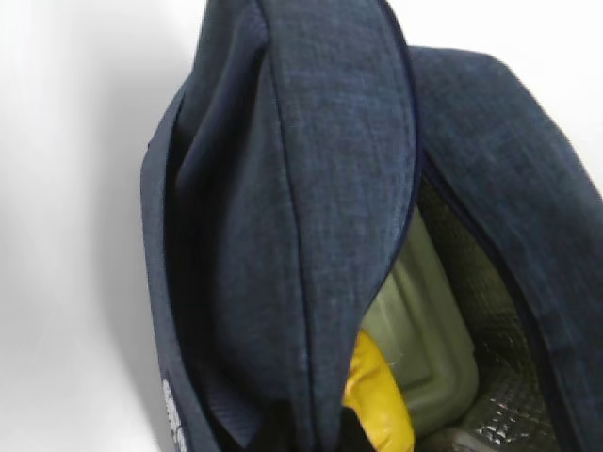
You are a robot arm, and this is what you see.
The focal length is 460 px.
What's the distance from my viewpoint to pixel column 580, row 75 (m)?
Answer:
0.425
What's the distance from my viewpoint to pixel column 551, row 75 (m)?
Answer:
0.412
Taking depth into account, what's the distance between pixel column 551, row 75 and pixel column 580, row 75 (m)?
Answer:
0.037
